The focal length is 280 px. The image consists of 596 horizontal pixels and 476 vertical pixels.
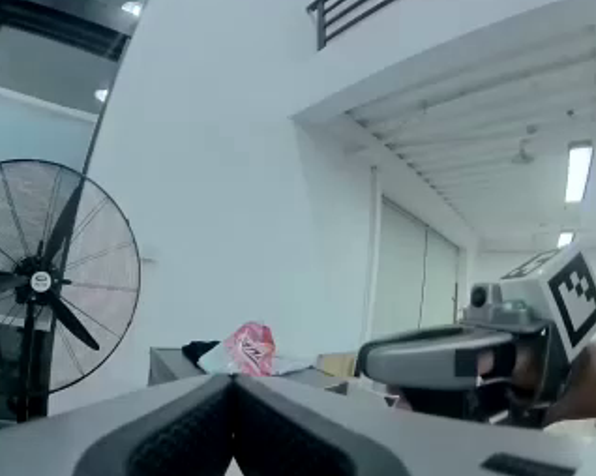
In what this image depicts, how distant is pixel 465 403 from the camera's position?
193 millimetres

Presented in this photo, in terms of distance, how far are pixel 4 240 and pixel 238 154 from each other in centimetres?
128.0

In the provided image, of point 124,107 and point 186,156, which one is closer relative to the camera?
point 124,107

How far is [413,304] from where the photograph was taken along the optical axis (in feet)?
12.087

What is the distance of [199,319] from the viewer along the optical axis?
1.388m

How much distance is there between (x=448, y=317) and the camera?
181.85 inches

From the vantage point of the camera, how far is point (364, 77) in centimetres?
155.2

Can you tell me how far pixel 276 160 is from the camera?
1.827m

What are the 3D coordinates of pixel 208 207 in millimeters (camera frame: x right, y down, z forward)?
(-472, -169, 1457)

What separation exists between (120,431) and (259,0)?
2585mm

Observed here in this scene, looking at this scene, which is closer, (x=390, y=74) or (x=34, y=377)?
(x=34, y=377)

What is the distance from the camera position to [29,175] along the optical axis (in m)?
0.612

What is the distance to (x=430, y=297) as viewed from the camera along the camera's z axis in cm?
410.7

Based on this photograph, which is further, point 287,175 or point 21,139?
point 287,175

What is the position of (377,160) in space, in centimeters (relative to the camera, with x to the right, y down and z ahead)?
(77.7, -73.8, 272.5)

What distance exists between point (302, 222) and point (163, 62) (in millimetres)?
1326

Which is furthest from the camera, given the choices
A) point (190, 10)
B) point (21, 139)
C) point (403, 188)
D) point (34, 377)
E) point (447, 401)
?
point (403, 188)

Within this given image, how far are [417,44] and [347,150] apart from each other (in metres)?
1.157

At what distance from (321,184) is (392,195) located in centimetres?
131.8

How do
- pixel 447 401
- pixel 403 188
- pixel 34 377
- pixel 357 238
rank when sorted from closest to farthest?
pixel 447 401 → pixel 34 377 → pixel 357 238 → pixel 403 188

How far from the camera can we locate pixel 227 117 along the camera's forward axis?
1.567m

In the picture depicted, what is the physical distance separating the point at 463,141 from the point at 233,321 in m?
2.445

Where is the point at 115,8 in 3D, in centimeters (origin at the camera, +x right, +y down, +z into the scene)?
(-106.8, -150.4, 125.4)
